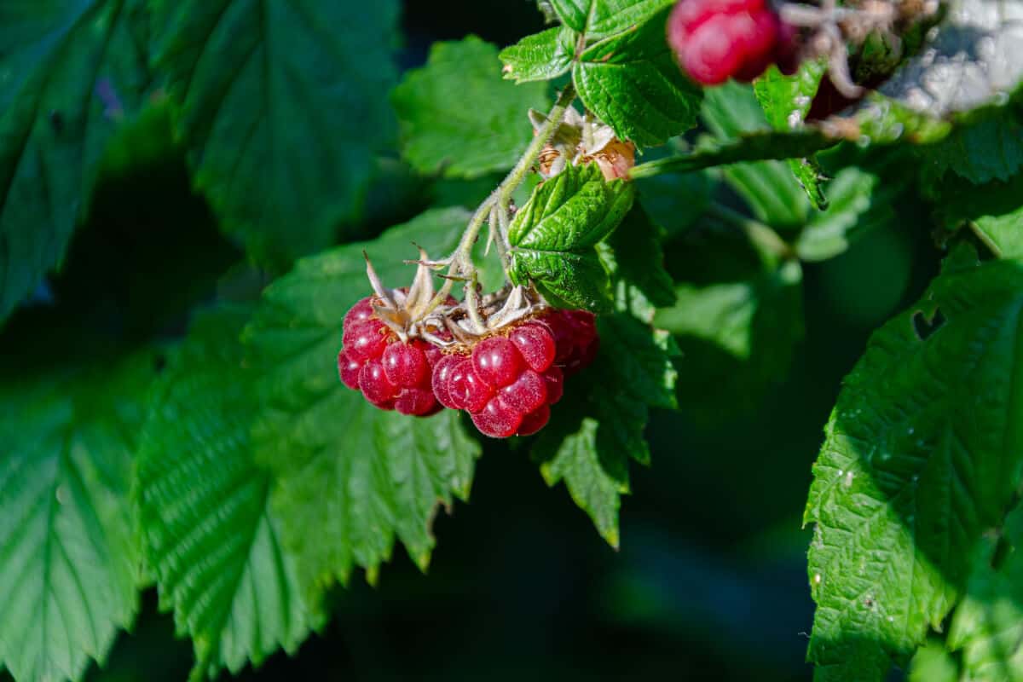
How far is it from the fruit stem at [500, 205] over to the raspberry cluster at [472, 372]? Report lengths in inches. 0.8 in
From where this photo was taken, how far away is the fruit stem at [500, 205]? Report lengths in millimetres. 165 mm
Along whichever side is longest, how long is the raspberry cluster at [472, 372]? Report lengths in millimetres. 29 mm
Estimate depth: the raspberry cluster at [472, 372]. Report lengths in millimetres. 164 mm
